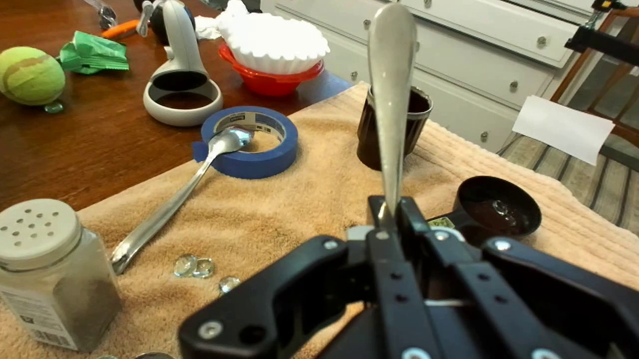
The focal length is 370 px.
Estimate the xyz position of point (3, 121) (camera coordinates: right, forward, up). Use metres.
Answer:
(-0.345, 0.398, 0.065)

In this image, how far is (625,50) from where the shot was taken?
593 millimetres

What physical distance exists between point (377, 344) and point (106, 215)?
0.308 meters

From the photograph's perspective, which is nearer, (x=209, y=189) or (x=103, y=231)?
(x=103, y=231)

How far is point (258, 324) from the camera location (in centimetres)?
8.7

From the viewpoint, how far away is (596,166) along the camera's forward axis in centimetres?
123.1

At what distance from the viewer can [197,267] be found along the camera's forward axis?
0.999 feet

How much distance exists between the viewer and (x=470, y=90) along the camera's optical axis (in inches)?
63.34

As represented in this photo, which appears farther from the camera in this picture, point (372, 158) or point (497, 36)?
point (497, 36)

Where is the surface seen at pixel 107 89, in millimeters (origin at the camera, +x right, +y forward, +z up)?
(-278, 476, 120)

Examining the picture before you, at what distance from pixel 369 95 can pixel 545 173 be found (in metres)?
0.977

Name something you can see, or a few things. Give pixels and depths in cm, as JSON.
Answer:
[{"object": "jar", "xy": [74, 299], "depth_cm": 21.3}, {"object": "metal spoon", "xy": [393, 54], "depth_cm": 17.7}]

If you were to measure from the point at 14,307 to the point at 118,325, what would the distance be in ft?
0.222

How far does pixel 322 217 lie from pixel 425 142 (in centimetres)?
21.6

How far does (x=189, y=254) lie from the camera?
1.018 ft

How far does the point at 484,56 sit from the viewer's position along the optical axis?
1.503 metres

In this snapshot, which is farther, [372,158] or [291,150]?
[372,158]

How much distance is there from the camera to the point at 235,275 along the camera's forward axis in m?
0.307
